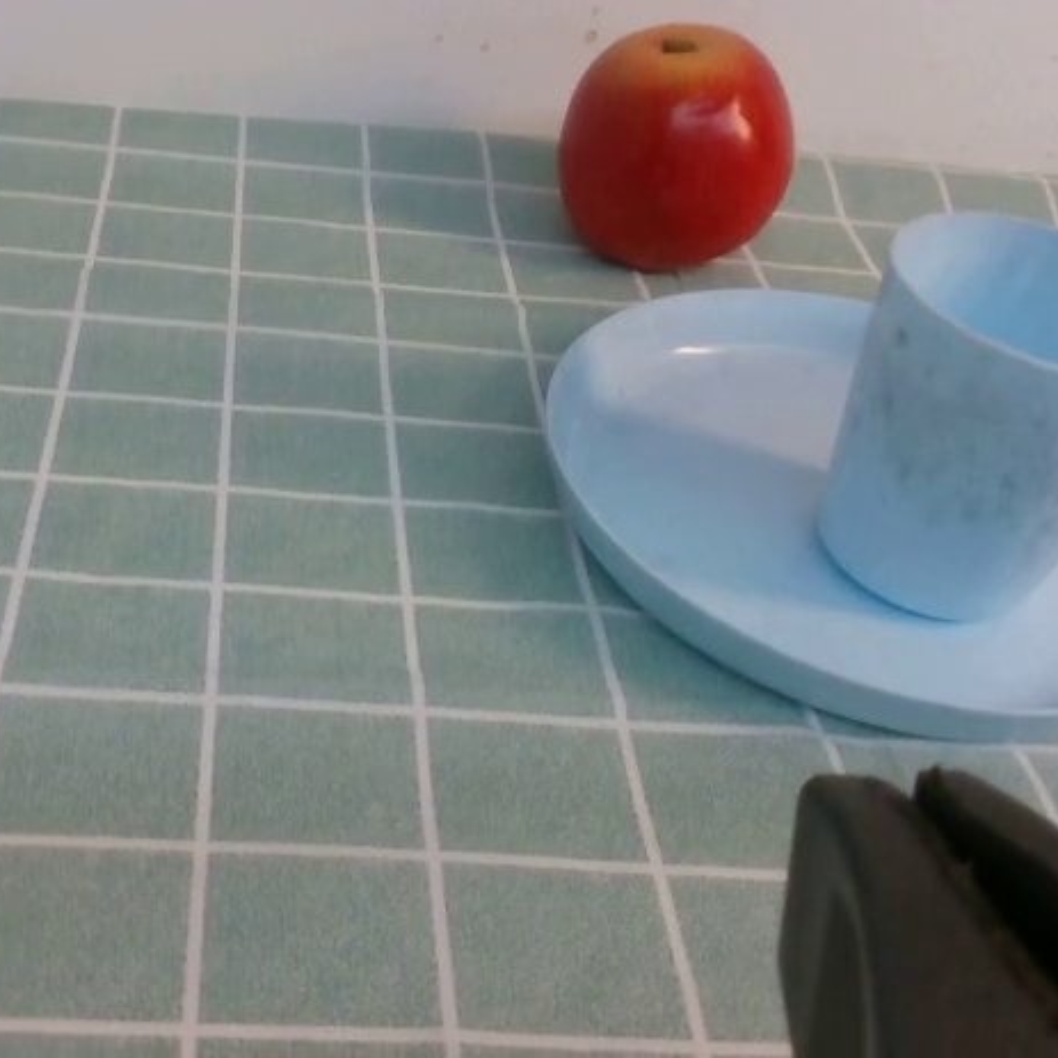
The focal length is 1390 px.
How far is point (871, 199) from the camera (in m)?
0.572
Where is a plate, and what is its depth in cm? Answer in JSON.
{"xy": [691, 455], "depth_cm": 41.4}
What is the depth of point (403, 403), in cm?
42.5
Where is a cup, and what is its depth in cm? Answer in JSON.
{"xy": [976, 417], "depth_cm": 31.8}
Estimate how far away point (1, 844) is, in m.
0.286
